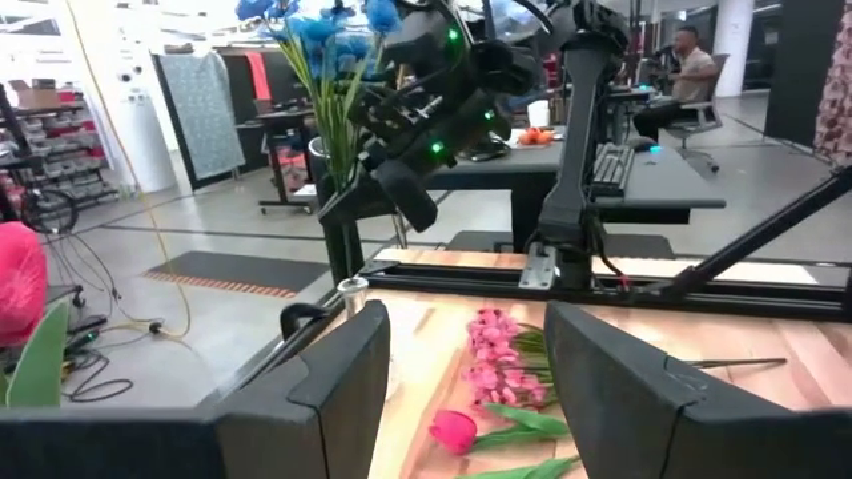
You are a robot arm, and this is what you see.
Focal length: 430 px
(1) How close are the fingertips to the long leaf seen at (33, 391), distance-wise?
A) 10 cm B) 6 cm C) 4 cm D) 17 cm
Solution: D) 17 cm
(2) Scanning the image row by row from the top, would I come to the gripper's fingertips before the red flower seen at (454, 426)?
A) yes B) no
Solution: A) yes
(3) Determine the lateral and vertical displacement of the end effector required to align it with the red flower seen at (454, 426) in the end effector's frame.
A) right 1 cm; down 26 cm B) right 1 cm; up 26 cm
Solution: A) right 1 cm; down 26 cm
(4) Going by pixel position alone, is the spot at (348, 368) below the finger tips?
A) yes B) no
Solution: A) yes
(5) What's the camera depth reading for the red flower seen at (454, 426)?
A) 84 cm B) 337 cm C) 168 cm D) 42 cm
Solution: D) 42 cm
